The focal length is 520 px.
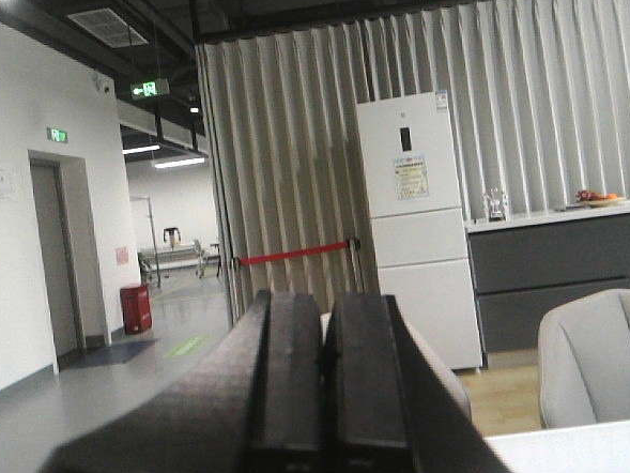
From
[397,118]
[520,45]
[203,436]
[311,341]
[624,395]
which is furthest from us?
[520,45]

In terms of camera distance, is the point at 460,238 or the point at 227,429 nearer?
the point at 227,429

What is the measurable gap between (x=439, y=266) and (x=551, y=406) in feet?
7.700

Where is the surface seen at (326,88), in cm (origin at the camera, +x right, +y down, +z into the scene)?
(9.1, -114.4, 400.4)

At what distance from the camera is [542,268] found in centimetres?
341.2

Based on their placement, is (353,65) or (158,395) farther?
(353,65)

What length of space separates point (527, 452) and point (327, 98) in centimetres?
346.8

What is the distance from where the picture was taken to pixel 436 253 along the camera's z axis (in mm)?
3316

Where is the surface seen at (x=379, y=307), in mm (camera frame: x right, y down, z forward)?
(13, 15, 110)

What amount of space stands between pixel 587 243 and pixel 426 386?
3.723 m

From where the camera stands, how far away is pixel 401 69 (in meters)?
3.927

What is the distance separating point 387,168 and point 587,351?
2311 mm

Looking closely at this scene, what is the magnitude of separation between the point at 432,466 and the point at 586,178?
13.927 feet

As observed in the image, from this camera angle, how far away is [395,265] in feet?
11.009

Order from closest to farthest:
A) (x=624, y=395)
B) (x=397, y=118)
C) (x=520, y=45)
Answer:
(x=624, y=395) → (x=397, y=118) → (x=520, y=45)

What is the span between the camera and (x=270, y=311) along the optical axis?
0.350 ft

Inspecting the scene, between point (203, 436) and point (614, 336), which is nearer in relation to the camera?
point (203, 436)

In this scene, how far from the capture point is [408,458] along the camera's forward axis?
71 millimetres

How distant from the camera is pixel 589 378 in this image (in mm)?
1076

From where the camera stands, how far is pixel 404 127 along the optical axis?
3.265 metres

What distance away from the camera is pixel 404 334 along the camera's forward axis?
101 mm

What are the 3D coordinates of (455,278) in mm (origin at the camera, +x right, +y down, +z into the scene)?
(888, 267, 3325)
